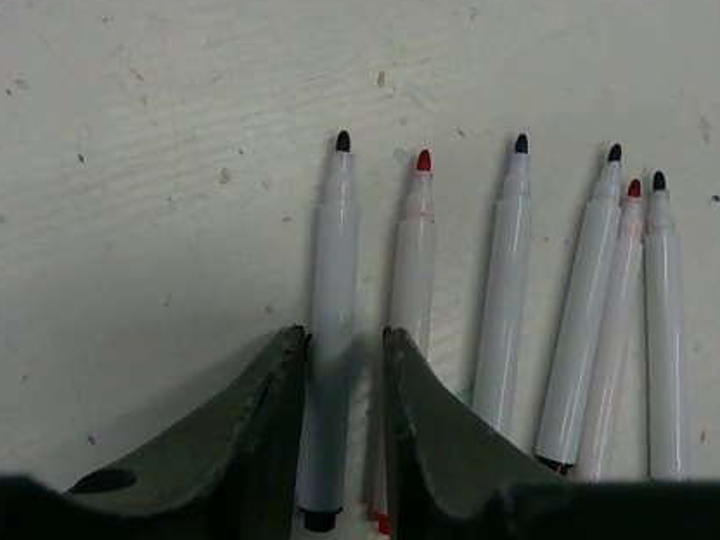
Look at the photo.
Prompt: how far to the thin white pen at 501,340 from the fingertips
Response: I estimate 39 mm.

